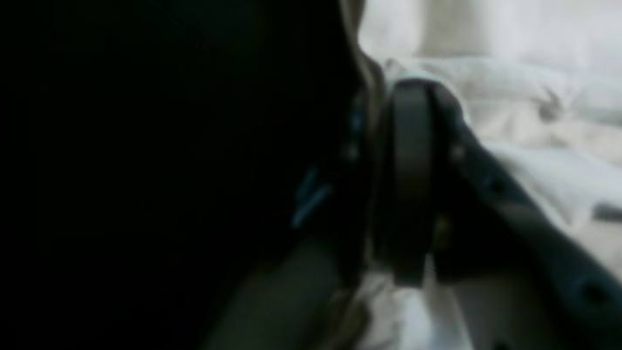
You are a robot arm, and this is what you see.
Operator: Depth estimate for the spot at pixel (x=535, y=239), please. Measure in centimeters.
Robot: roughly 6.8 centimetres
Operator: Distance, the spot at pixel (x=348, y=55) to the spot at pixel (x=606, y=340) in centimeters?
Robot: roughly 9.2 centimetres
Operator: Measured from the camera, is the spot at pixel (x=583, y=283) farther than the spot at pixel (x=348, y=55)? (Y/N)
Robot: N
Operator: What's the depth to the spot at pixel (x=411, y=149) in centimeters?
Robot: roughly 9.6 centimetres
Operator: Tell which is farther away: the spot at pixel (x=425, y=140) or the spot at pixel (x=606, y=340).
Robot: the spot at pixel (x=425, y=140)
